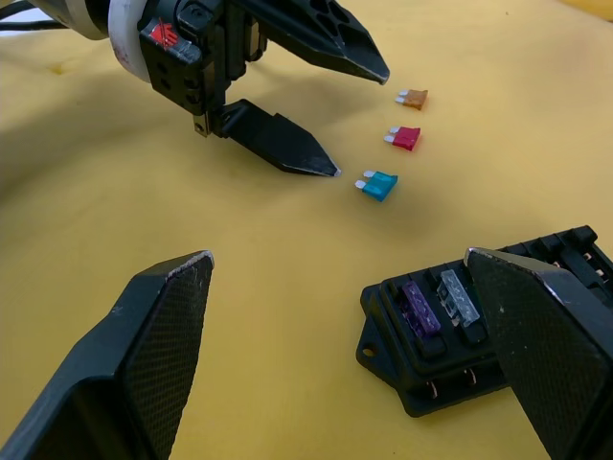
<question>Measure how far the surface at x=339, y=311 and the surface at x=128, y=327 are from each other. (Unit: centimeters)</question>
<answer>11.9 centimeters</answer>
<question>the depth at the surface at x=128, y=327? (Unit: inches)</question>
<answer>2.5 inches</answer>
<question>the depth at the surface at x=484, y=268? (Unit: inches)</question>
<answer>3.8 inches</answer>
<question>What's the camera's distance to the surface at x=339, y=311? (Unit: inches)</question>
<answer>6.8 inches</answer>
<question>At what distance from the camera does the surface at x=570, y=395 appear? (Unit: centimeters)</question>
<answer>6.5 centimeters</answer>
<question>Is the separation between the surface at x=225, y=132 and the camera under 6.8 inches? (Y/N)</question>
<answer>N</answer>
